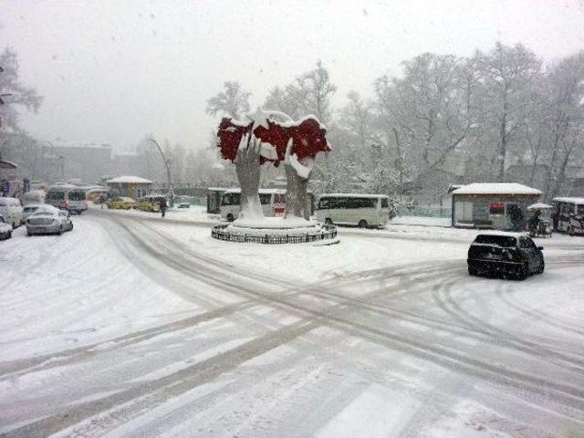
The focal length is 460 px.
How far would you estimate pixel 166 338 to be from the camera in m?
7.70

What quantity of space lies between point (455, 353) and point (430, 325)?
62.3 inches

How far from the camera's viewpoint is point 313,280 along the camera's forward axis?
13094 mm

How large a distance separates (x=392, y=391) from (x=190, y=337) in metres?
3.63

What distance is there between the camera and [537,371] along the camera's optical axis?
6422 millimetres

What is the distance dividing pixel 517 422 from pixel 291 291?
715 cm

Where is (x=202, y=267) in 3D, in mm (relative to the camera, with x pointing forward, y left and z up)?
(14852, 2904, -1578)

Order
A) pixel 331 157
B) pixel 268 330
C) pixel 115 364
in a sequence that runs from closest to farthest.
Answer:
1. pixel 115 364
2. pixel 268 330
3. pixel 331 157

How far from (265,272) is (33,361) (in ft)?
27.0

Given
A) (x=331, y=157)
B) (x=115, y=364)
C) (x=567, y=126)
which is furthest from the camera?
(x=331, y=157)

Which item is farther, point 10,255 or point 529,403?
point 10,255

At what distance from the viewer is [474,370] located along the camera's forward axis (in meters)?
6.42

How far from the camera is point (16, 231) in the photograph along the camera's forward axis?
79.5 feet

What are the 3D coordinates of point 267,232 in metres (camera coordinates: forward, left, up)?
(20.84, 1.10, -0.60)

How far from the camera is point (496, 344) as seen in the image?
7.63 m

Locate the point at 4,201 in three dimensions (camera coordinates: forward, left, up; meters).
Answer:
(25.52, 15.98, 0.99)

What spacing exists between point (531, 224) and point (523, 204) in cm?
396

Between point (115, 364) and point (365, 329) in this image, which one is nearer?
point (115, 364)

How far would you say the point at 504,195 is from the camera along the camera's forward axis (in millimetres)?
30672

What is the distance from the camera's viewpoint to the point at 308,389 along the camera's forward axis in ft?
18.8

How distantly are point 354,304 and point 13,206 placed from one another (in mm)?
23101

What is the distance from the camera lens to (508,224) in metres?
30.4

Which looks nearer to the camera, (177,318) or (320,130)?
(177,318)
